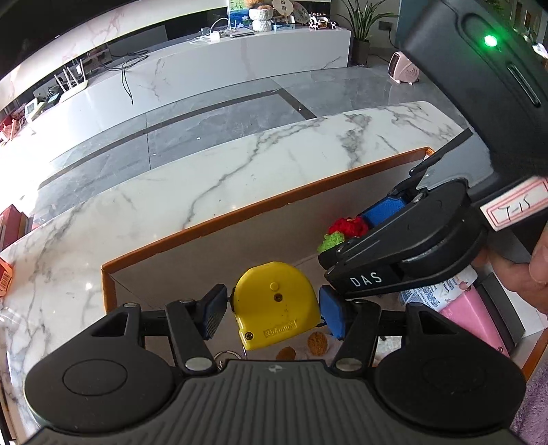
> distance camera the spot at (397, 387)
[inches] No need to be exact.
Approximately 2 in.
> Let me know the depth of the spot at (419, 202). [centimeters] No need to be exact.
That's 11 cm.
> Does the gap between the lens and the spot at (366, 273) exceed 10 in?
No
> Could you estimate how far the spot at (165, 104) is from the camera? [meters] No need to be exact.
The camera is 1.29 m from the spot at (165, 104).
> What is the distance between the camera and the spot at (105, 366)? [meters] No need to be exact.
Around 0.05 m.
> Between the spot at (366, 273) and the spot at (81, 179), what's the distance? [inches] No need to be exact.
Roughly 54 in in a straight line.
